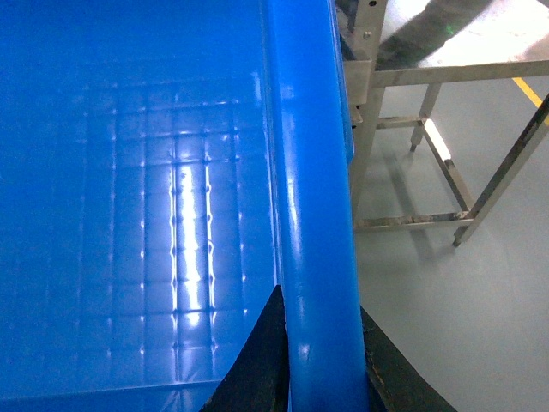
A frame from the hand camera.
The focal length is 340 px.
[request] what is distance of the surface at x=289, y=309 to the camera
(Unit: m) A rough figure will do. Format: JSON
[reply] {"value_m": 0.07}
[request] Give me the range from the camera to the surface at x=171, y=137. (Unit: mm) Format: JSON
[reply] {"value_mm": 245}
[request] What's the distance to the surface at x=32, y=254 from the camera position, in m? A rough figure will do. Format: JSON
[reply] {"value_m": 0.23}
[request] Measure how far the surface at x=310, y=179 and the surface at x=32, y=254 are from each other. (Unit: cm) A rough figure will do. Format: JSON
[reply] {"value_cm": 24}
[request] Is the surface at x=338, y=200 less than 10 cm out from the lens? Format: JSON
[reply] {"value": true}
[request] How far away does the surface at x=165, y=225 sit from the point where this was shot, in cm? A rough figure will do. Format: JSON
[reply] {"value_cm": 23}
